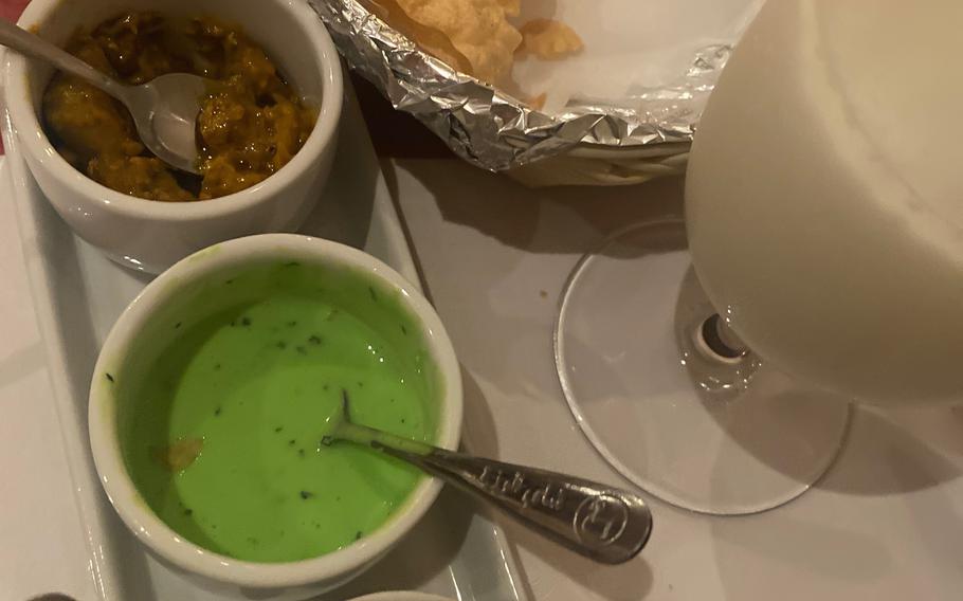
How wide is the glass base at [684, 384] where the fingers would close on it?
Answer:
3.1 inches.
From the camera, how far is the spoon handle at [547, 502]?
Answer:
11.0 inches.
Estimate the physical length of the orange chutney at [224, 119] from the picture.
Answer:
2.5 inches.
